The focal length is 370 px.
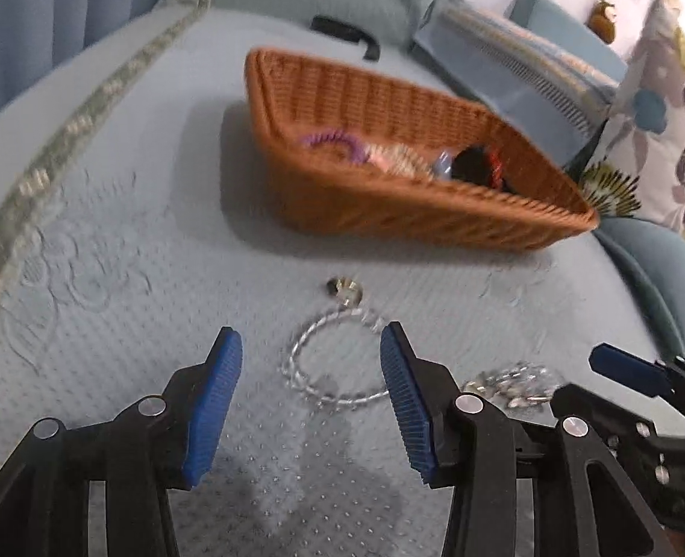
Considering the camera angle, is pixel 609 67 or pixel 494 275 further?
pixel 609 67

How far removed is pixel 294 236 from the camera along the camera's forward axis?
0.219 m

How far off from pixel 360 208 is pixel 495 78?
0.688 m

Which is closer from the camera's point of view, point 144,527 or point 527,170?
point 144,527

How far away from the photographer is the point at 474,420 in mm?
73

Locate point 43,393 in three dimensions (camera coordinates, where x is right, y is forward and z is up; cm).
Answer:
(-12.1, 11.0, -5.2)

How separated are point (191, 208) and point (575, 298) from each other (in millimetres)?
317

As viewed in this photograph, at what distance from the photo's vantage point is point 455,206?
0.187 meters

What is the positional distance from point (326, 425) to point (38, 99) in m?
0.408

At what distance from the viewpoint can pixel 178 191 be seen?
21.2 centimetres

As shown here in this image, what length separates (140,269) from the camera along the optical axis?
16.7cm

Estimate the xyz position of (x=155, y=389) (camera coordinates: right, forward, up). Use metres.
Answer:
(-0.075, 0.133, -0.047)

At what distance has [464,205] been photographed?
0.190m

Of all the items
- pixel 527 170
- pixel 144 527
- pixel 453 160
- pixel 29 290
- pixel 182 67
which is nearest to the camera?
pixel 144 527

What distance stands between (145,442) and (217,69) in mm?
441

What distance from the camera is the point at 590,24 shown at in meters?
1.091

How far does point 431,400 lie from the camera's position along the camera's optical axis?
3.29 inches
